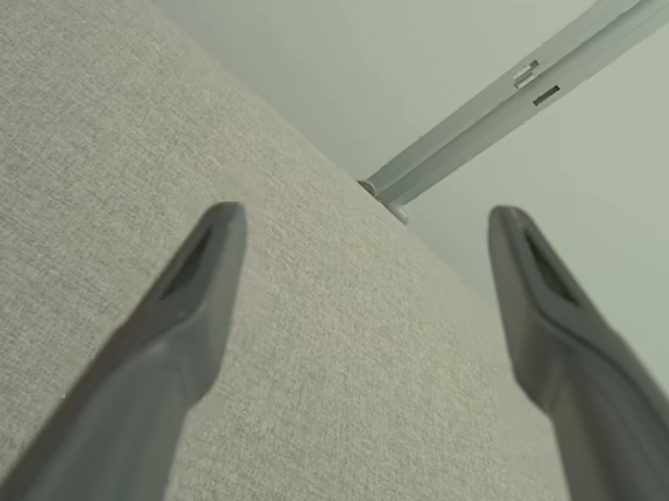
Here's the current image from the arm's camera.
At what distance from the camera does point (379, 75) appear?
70.7 cm.
At what distance from the camera does point (161, 134) appear?
30.8 cm.
At what distance from the camera does point (315, 85) appear?
72.1 cm.
At what distance from the camera does point (138, 267) appear?
25.2 cm.
At what distance from the camera does point (9, 297) appear?
20.4 cm.
At what distance from the camera does point (433, 244) appear?
87.5 cm.
What's the distance from my viewpoint to point (7, 85)?
25.0 cm.
How far would I have to move to get from point (315, 85) to point (7, 85) in a straight line?
50.3 cm.
